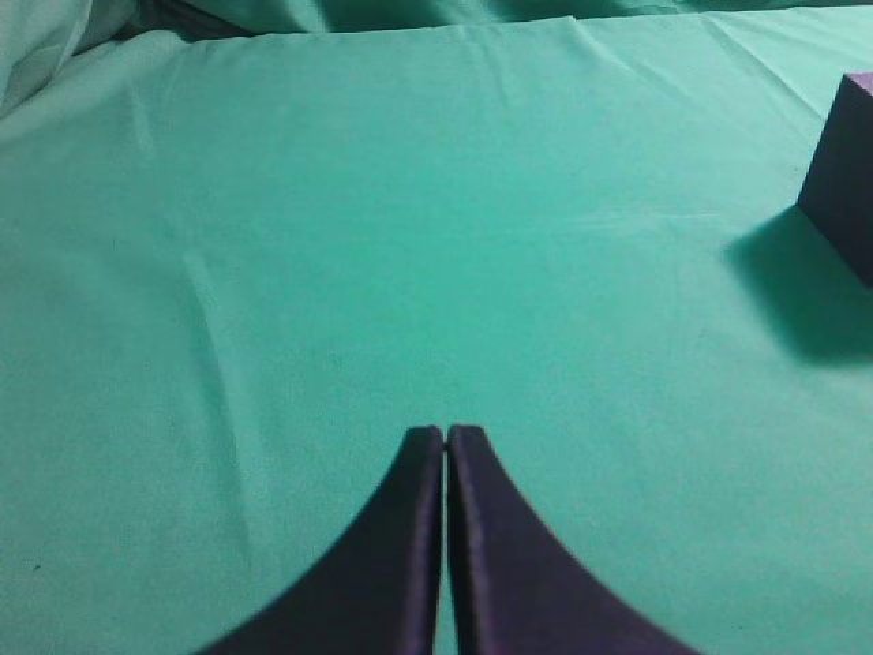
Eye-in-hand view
Input: Which way and how far, on each of its three axes, should the hand travel to reach the cube @ <846, 169>?
Output: 20.6 centimeters to the right, 1.3 centimeters up and 24.8 centimeters forward
